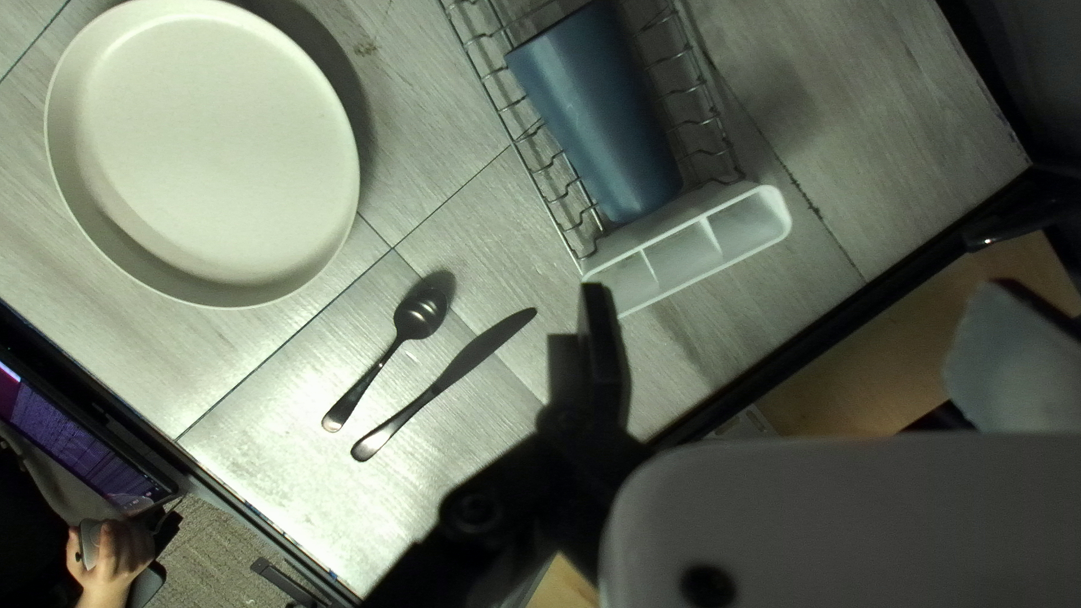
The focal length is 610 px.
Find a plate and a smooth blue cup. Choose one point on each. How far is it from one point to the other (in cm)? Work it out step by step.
Plate: pixel (200, 142), depth ~ 51.4 cm
Smooth blue cup: pixel (580, 76), depth ~ 40.9 cm
Offset in the image plane ~ 31.3 cm
Depth offset = 51.4 - 40.9 = 10.5 cm
Total distance = sqrt(offset in the image plane**2 + depth offset**2) = sqrt(31.3**2 + 10.5**2) = 33.0 cm
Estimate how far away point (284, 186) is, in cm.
52.6
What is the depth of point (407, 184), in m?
0.526
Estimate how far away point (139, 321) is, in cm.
56.8
